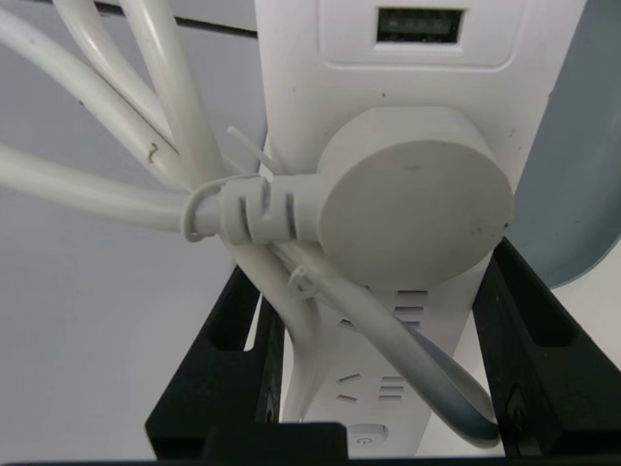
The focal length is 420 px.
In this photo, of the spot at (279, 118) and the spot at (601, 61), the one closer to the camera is the spot at (279, 118).
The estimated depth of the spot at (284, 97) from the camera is 3.2 inches.
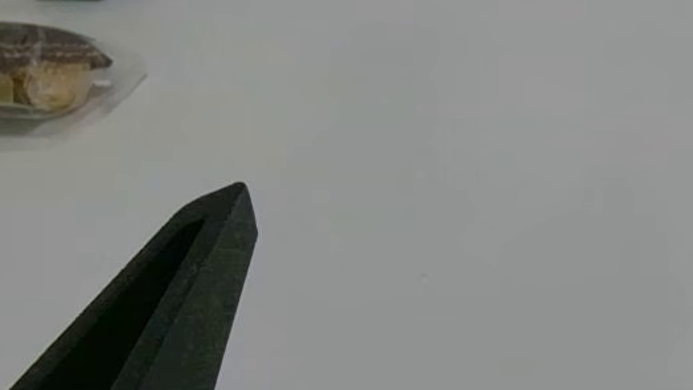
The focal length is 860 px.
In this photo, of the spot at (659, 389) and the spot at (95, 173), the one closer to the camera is the spot at (659, 389).
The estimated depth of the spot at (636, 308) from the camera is 9.3 inches.
